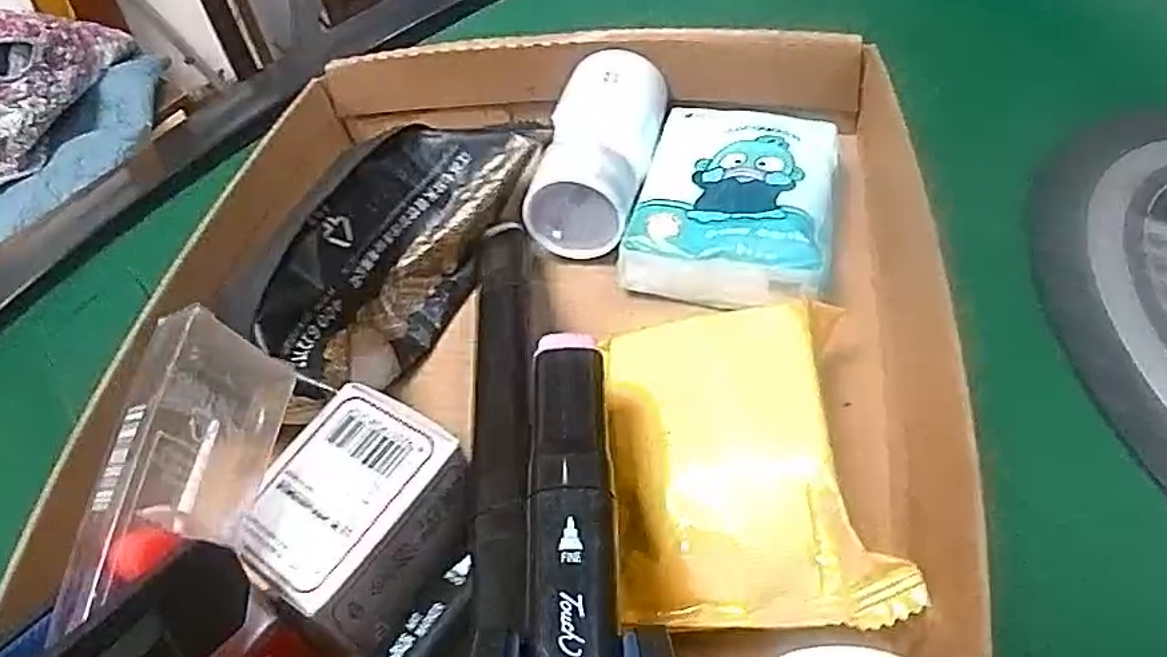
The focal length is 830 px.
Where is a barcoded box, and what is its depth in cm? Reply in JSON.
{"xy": [354, 508], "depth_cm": 15.4}
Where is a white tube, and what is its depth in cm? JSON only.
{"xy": [594, 156], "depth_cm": 21.5}
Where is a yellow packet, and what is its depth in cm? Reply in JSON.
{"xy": [740, 466], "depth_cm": 15.4}
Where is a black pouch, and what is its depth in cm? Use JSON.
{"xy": [366, 238], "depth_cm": 20.9}
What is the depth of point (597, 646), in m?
0.12
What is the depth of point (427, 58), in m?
0.27
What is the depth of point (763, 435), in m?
0.15
